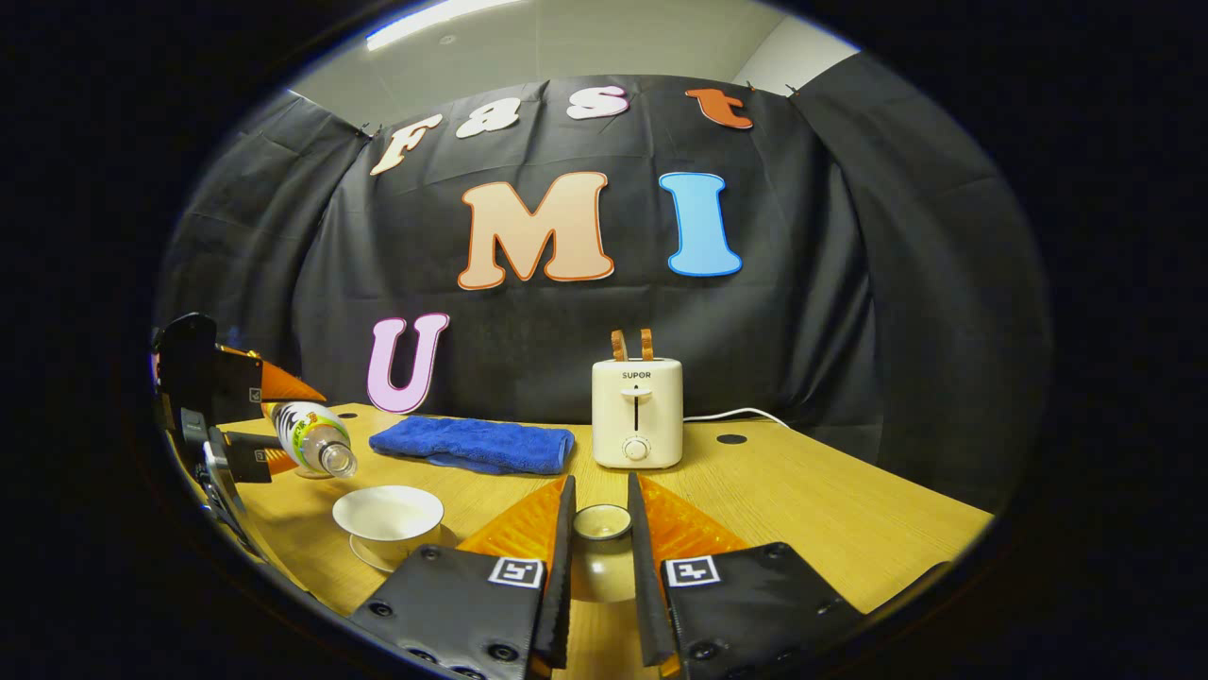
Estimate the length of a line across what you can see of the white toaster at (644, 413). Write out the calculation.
True size: about 12.4 cm
Opposite edges: (592, 413), (682, 413)
Size in pixels = 682 - 592 = 90 px
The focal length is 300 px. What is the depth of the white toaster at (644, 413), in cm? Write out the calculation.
Distance = focal length * true size / size in pixels = 300 * 12.4 / 90 = 41.3 cm
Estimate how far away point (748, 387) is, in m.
0.607
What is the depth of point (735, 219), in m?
0.590
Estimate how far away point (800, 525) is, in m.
0.197
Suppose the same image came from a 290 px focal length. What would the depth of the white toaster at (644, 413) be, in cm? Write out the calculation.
Distance = focal length * true size / size in pixels = 290 * 12.4 / 90 = 40.0 cm
